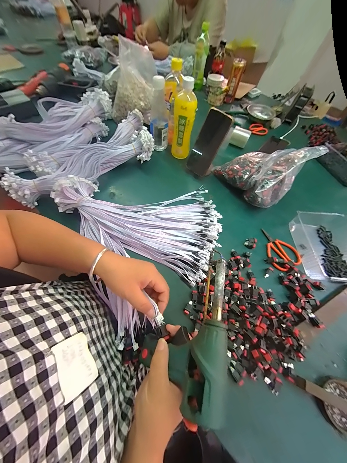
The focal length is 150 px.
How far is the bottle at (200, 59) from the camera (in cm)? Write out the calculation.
Edges: (205, 21), (197, 89)
Physical size across the line of sight ≈ 34.1 cm
Apparent size = √((205 − 197)² + (89 − 21)²) = 68 px
Depth = focal length × physical size / apparent size = 150 × 34.1 / 68 = 75.2 cm
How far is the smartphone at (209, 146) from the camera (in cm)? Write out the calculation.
Edges: (224, 111), (194, 175)
Physical size across the line of sight ≈ 20.7 cm
Apparent size = √((224 − 194)² + (175 − 111)²) = 71 px
Depth = focal length × physical size / apparent size = 150 × 20.7 / 71 = 43.7 cm
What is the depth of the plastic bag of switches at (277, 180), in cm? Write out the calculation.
Edges: (217, 166), (317, 157)
Physical size across the line of sight ≈ 29.5 cm
Apparent size = √((317 − 217)² + (166 − 157)²) = 100 px
Depth = focal length × physical size / apparent size = 150 × 29.5 / 100 = 44.2 cm
